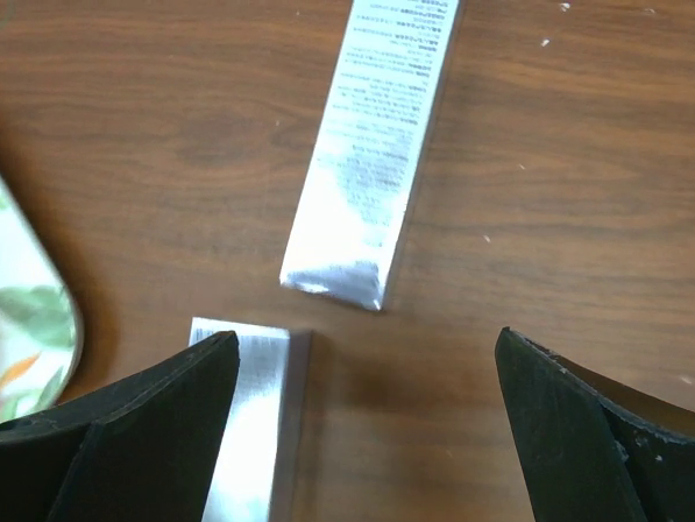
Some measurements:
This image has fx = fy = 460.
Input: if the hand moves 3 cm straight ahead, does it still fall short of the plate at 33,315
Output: yep
